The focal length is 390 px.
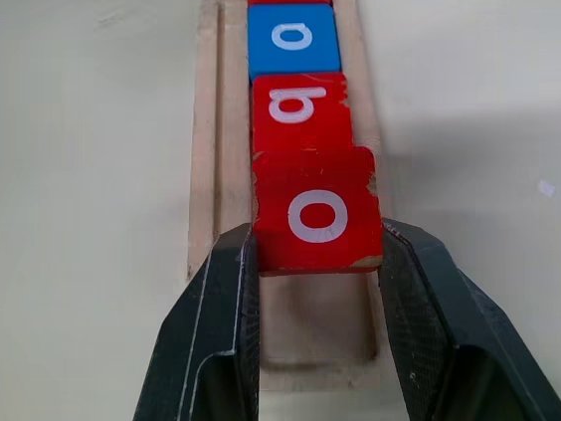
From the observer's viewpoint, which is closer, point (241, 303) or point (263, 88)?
point (241, 303)

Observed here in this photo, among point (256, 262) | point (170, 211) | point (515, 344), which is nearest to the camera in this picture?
point (515, 344)

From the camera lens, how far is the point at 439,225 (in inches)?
4.54

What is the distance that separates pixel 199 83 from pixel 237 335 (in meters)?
0.102

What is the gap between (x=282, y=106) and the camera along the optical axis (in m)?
0.126

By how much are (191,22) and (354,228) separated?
4.32 inches

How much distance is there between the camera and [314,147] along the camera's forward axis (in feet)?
0.394

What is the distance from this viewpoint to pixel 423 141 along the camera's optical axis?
4.99 inches

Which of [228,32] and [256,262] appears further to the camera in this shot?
[228,32]

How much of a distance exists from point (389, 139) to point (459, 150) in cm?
2.3

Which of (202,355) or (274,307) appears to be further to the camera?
(274,307)

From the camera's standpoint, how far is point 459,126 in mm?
130

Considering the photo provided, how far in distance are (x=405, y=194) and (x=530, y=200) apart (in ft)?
0.128

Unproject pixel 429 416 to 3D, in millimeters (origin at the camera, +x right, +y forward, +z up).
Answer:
(25, 65, -35)

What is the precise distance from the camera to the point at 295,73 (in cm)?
13.3

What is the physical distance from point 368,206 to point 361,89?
0.057 m

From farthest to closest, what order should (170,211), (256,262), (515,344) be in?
(170,211), (256,262), (515,344)

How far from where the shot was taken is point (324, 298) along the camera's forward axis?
0.352 feet

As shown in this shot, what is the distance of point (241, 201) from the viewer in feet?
0.388

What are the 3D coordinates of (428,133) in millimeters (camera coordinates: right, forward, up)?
(48, 128, 25)

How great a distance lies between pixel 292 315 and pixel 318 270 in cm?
2.1

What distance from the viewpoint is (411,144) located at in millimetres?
126

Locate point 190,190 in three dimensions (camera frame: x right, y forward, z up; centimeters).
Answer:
(-2.8, 12.2, 0.6)
